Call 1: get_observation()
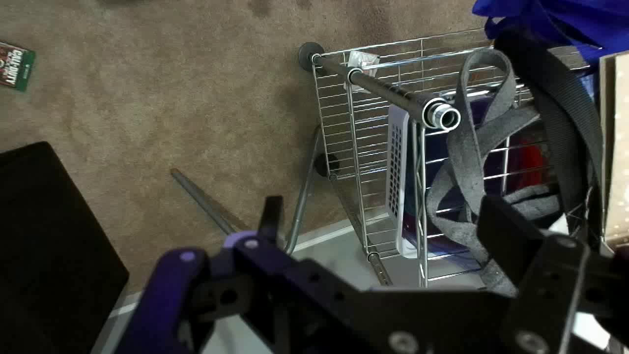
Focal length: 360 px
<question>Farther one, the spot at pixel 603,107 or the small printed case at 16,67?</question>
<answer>small printed case at 16,67</answer>
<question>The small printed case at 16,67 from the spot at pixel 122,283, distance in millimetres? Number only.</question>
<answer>816</answer>
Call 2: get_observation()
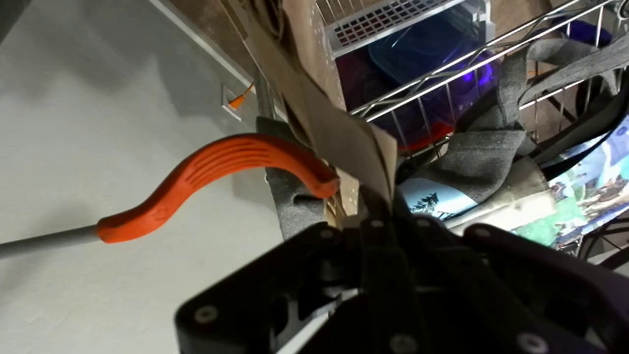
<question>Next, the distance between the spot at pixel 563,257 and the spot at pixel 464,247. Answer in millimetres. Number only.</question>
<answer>30</answer>
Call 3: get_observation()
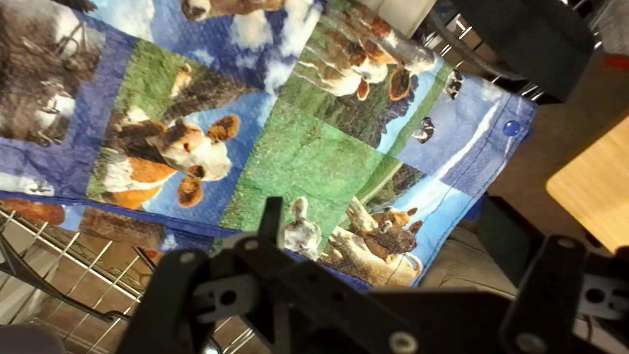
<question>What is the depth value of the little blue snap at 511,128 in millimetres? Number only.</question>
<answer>276</answer>
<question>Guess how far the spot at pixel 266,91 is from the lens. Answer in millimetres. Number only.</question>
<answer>244</answer>
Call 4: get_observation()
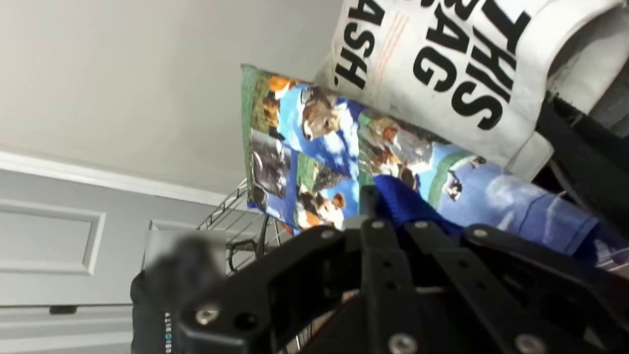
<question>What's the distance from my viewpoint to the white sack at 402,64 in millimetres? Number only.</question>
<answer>430</answer>
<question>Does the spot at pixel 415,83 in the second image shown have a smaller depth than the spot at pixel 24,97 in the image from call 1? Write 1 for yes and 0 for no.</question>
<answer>1</answer>
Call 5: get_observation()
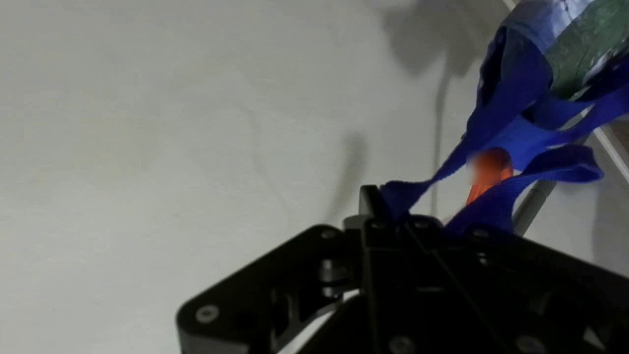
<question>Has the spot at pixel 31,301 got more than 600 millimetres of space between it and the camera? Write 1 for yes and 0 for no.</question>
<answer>0</answer>
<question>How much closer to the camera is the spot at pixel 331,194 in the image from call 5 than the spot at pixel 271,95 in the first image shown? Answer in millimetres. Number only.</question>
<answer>680</answer>
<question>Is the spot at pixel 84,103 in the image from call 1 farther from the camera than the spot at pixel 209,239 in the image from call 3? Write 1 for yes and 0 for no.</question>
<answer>1</answer>
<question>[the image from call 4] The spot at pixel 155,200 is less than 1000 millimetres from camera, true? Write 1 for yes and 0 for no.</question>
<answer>0</answer>
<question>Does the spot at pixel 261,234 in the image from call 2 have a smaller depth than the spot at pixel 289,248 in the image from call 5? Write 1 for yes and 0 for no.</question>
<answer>0</answer>
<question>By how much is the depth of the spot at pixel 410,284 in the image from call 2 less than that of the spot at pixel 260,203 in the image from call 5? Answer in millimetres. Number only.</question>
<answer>450</answer>
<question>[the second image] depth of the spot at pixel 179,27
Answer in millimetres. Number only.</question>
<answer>1172</answer>
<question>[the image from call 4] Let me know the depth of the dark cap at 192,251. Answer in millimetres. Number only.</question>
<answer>697</answer>
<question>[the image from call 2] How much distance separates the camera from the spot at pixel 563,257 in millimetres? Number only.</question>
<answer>108</answer>
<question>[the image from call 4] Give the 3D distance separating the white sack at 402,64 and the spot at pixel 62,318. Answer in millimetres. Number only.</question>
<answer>1462</answer>
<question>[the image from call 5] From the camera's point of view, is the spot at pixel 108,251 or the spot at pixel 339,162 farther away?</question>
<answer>spot at pixel 339,162</answer>
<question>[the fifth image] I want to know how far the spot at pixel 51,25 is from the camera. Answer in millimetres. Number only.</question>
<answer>473</answer>
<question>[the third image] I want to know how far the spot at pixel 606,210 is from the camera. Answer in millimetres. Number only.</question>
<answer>619</answer>
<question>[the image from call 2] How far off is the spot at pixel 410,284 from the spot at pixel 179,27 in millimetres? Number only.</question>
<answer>1287</answer>
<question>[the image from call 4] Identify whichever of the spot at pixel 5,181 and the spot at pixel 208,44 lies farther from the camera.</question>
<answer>spot at pixel 5,181</answer>
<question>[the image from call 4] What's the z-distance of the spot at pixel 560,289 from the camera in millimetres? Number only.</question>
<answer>100</answer>
